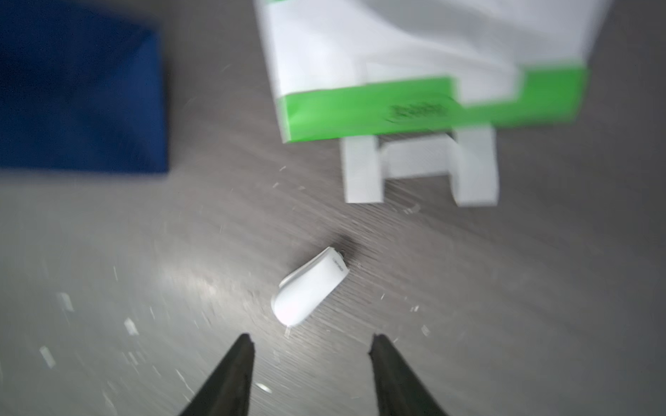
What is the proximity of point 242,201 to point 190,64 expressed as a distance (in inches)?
4.54

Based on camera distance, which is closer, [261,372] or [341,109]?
[341,109]

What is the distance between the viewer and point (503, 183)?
182 mm

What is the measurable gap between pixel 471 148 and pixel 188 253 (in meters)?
0.241

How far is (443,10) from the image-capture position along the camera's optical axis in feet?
0.467

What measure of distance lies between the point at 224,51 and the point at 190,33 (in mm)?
34

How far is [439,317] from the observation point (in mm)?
189

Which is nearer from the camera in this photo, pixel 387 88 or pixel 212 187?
pixel 387 88

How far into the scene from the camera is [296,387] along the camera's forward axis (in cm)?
20.1

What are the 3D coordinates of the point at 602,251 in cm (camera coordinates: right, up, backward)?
(18.9, -2.9, -17.9)

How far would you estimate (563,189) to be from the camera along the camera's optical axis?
0.589 ft

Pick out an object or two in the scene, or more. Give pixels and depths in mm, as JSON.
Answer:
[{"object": "stapler", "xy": [310, 286], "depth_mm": 162}]

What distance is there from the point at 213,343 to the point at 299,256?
110mm

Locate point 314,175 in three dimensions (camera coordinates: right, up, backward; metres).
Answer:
(-0.016, 0.024, -0.191)

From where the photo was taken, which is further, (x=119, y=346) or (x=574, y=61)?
(x=119, y=346)

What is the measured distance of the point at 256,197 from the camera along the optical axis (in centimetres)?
19.5

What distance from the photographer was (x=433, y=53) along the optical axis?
0.498 feet

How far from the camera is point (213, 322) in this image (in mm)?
204
